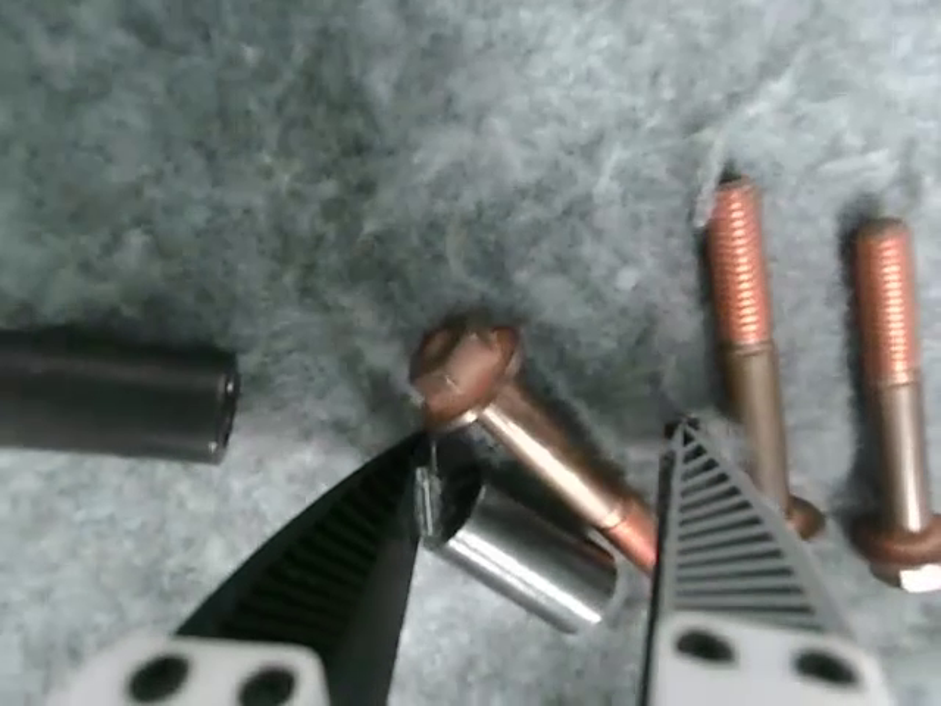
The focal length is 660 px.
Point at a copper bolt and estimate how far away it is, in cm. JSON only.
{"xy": [466, 366], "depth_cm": 11.4}
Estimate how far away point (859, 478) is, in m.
0.139
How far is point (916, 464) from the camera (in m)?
0.131
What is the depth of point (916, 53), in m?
0.117
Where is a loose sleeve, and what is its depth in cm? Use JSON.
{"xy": [116, 393], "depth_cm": 10.1}
